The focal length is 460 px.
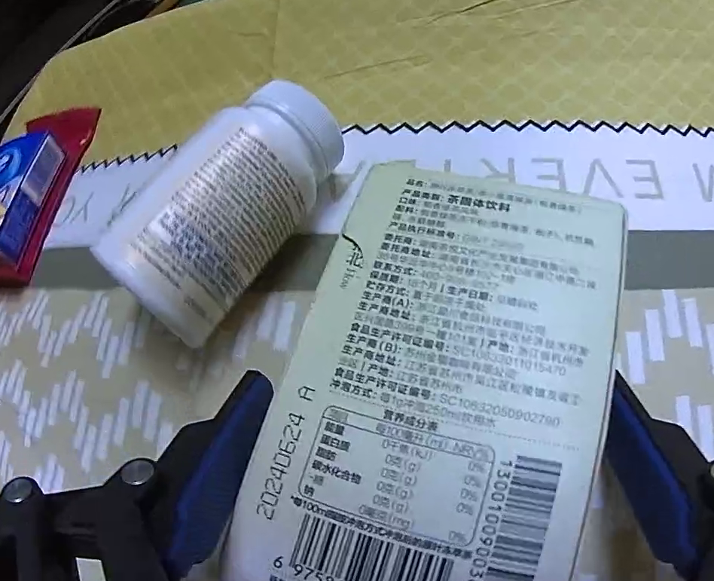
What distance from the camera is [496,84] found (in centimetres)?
17.3

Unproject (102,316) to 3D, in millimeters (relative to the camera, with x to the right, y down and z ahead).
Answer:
(-102, 12, 165)

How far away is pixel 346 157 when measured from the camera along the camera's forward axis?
0.172 meters

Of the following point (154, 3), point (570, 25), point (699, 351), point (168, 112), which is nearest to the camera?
point (699, 351)

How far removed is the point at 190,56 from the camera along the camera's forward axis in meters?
0.227

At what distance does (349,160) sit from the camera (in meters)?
0.171

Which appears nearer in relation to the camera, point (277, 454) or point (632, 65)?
point (277, 454)

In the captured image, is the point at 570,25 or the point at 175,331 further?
the point at 570,25

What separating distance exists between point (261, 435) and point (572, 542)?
2.74 inches

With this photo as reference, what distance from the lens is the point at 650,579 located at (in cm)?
8.4

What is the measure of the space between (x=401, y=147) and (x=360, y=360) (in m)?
0.097

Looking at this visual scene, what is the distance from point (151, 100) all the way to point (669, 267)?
0.258m

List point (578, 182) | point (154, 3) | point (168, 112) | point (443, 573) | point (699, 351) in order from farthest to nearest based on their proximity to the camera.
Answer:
point (154, 3) > point (168, 112) > point (578, 182) > point (699, 351) > point (443, 573)

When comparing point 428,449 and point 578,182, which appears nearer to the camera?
point 428,449

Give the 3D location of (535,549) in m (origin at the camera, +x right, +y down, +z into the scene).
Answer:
(0.032, 0.051, 0.075)

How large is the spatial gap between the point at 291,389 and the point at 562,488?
0.062 metres

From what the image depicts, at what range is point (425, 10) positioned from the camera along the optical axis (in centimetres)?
19.4

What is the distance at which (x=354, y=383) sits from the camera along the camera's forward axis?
0.100 m

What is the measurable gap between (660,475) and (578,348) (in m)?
0.034

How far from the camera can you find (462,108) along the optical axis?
17.2cm

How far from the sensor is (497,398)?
9.1 cm

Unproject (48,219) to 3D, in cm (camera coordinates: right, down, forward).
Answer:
(-16.6, -3.3, 20.4)

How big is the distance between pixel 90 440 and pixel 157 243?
80 millimetres
